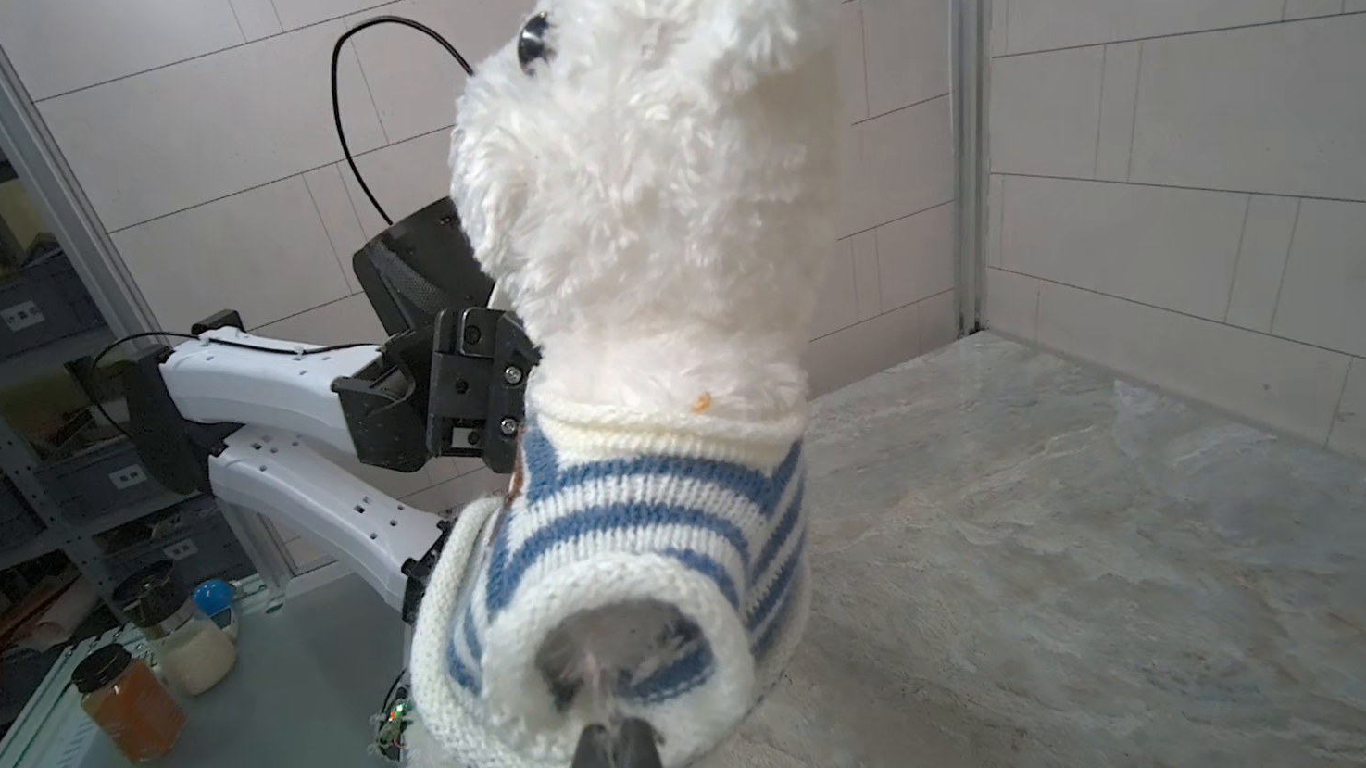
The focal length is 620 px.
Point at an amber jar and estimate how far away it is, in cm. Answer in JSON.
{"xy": [125, 698], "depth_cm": 57.2}
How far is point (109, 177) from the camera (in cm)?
63.1
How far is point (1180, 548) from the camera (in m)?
0.507
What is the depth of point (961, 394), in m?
0.762
